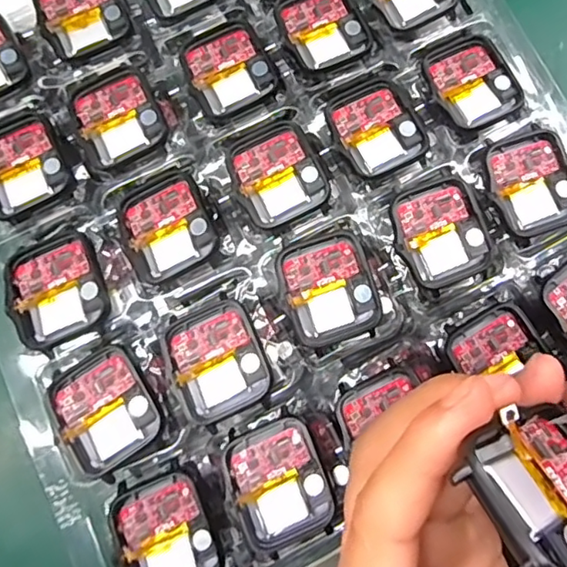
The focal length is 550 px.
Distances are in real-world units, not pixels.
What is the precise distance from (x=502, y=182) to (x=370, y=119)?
0.213ft

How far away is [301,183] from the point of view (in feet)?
0.786

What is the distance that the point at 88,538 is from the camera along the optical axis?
240mm

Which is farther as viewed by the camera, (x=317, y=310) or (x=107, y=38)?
(x=107, y=38)

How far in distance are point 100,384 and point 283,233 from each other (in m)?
0.096

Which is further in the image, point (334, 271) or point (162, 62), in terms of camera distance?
point (162, 62)

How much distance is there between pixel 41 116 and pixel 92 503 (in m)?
0.165

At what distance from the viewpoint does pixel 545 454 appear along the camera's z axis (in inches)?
5.77

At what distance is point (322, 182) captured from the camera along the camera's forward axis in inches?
9.37

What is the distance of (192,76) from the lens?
0.819 ft

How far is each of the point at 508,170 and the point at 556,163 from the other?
2.3 centimetres

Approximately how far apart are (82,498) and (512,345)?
182mm

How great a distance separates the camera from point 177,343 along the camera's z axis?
0.240 m

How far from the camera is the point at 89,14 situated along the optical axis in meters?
0.259

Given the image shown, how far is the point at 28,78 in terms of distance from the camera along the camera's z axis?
25.8 centimetres

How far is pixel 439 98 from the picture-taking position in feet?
0.766

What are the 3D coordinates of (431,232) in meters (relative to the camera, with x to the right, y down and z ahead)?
(0.063, -0.022, 0.228)

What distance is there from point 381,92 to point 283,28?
0.055m

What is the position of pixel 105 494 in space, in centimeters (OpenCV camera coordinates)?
(-6.8, 8.1, 24.4)

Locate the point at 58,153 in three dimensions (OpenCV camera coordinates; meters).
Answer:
(-0.099, -0.059, 0.253)

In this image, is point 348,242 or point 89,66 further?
point 89,66
